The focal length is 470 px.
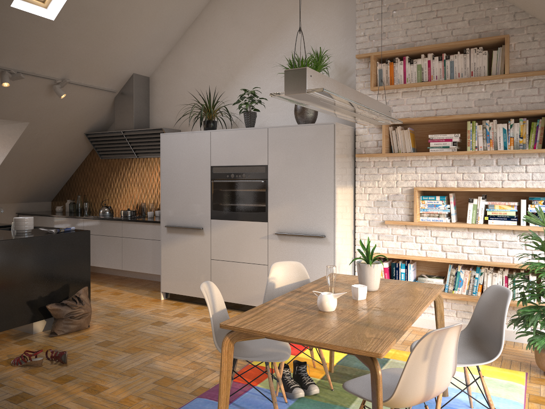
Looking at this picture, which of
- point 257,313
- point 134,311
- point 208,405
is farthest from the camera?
point 134,311

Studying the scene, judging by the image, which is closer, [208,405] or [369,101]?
[369,101]

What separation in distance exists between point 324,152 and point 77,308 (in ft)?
9.16

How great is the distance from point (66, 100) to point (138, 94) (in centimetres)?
93

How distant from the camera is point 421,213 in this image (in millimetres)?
4699

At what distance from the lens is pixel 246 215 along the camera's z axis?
5.05 m

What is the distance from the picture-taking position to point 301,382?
320 centimetres

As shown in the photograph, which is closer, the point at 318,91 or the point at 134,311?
the point at 318,91

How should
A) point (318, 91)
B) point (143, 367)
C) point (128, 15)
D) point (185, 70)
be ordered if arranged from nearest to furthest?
point (318, 91)
point (143, 367)
point (128, 15)
point (185, 70)

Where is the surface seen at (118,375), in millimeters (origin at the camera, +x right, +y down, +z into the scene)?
(-1138, 1412, 3493)

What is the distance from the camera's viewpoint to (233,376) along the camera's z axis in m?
2.99

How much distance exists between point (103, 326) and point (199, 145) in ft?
7.05

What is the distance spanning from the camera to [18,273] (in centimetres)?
427

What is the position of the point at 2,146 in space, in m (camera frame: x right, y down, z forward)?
(-3.69, -0.52, 6.44)

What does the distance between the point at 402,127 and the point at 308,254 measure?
5.34 ft

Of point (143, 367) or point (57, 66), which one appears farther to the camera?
point (57, 66)

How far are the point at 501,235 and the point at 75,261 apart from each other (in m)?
4.13

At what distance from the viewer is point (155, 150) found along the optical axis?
6.58 metres

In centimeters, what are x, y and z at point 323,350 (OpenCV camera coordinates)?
(43, 139, 394)

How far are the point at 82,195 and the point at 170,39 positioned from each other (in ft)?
9.55

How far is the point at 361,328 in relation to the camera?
2197mm

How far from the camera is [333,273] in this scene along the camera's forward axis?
2.74 metres

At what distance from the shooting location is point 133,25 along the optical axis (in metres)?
5.83
